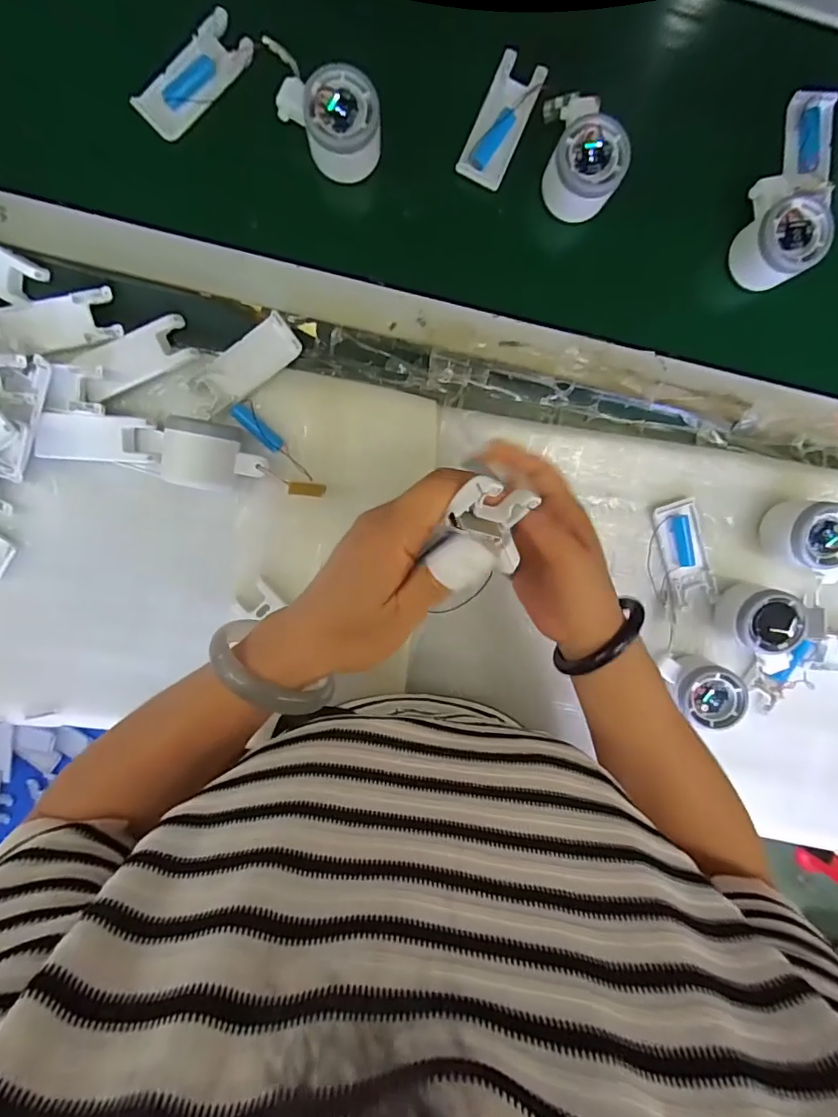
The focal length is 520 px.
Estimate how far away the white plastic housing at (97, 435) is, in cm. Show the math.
Endpoints: (36, 433), (161, 442)
Real span ≈ 10.8 cm
Apparent span = √((161 − 36)² + (442 − 433)²) = 125 px
Distance = focal length × real span / apparent span = 520 × 10.8 / 125 = 44.9 cm
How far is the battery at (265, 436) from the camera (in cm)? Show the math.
Endpoints: (236, 403), (309, 480)
Real span ≈ 9.2 cm
Apparent span = √((309 − 236)² + (480 − 403)²) = 106 px
Distance = focal length × real span / apparent span = 520 × 9.2 / 106 = 45.1 cm
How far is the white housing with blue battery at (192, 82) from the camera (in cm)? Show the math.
Endpoints: (248, 36), (157, 133)
Real span ≈ 11.1 cm
Apparent span = √((248 − 157)² + (133 − 36)²) = 133 px
Distance = focal length × real span / apparent span = 520 × 11.1 / 133 = 43.4 cm
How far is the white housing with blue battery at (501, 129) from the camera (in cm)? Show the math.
Endpoints: (515, 51), (461, 176)
Real span ≈ 11.7 cm
Apparent span = √((515 − 461)² + (176 − 51)²) = 136 px
Distance = focal length × real span / apparent span = 520 × 11.7 / 136 = 44.7 cm
